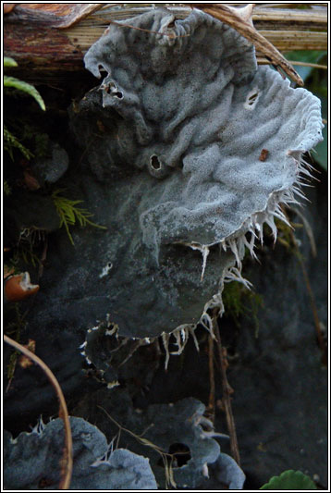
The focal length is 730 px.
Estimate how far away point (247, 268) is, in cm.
22.4
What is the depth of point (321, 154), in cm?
23.0
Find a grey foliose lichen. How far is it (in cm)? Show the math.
Location: (186, 164)
Edge pixels: (164, 338), (205, 14)
Size in pixels = √((205 − 164)² + (338 − 14)²) = 327 px
True size ≈ 7.4 cm
Distance from the camera = focal length × true size ÷ size in pixels = 730 × 7.4 ÷ 327 = 16.5 cm
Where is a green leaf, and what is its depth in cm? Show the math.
Location: (290, 481)
Edge pixels: (260, 487), (312, 481)
Size in pixels = √((312 − 260)² + (487 − 481)²) = 52 px
True size ≈ 1.4 cm
Distance from the camera = focal length × true size ÷ size in pixels = 730 × 1.4 ÷ 52 = 19.7 cm
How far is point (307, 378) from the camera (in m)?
0.229
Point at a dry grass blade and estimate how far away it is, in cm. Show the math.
Location: (61, 412)
Edge pixels: (7, 336), (68, 486)
Size in pixels = √((68 − 7)² + (486 − 336)²) = 162 px
True size ≈ 3.3 cm
Distance from the camera = focal length × true size ÷ size in pixels = 730 × 3.3 ÷ 162 = 14.9 cm
